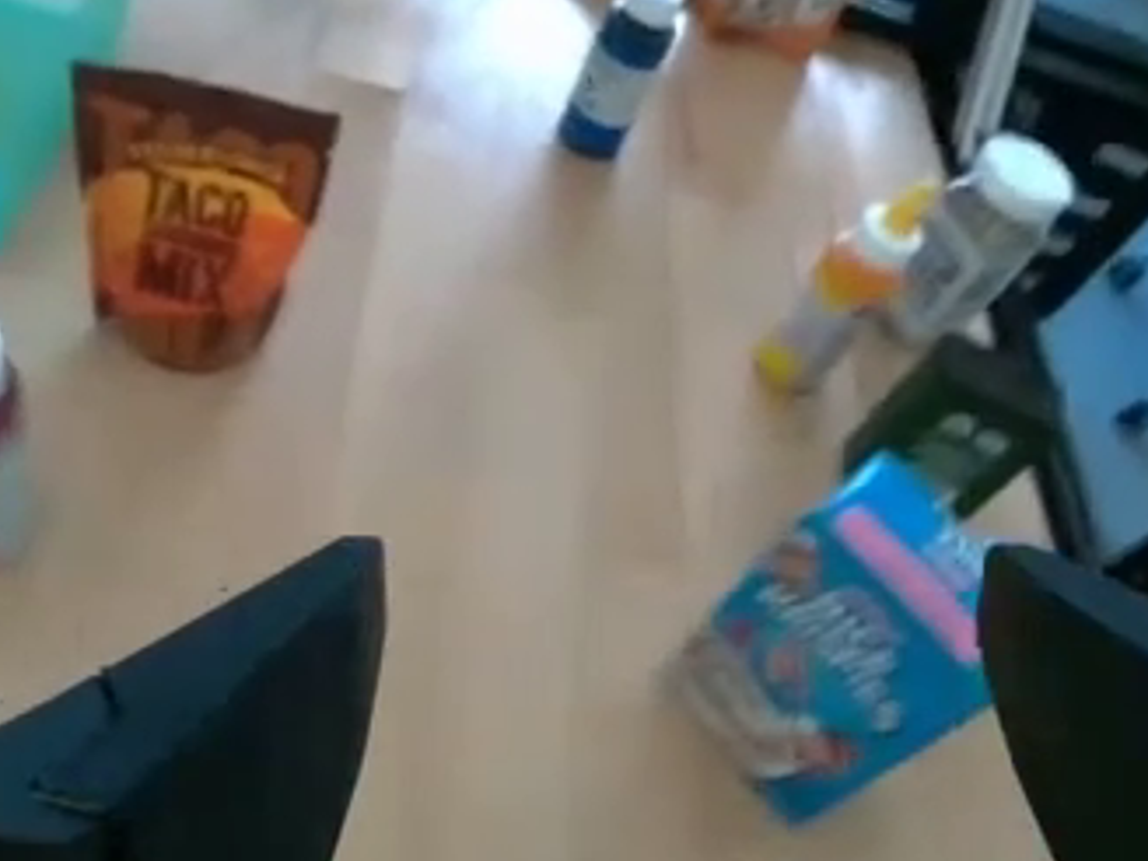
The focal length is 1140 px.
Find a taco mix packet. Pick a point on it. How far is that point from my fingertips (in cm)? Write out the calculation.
Where the fingertips would meet: at (679, 590), depth ≈ 11.0 cm
Taco mix packet: at (201, 159), depth ≈ 36.0 cm
Ahead = object depth − fingertip depth = 36.0 − 11.0 = 25.0 cm
Right of the fingertips ≈ -12.9 cm
Down from the fingertips ≈ -9.3 cm
Distance = √(ahead² + right² + down²) = √(25.0² + (-12.9)² + (-9.3)²) = 29.6 cm
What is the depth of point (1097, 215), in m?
0.854
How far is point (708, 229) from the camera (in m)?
0.580
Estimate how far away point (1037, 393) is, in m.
0.453
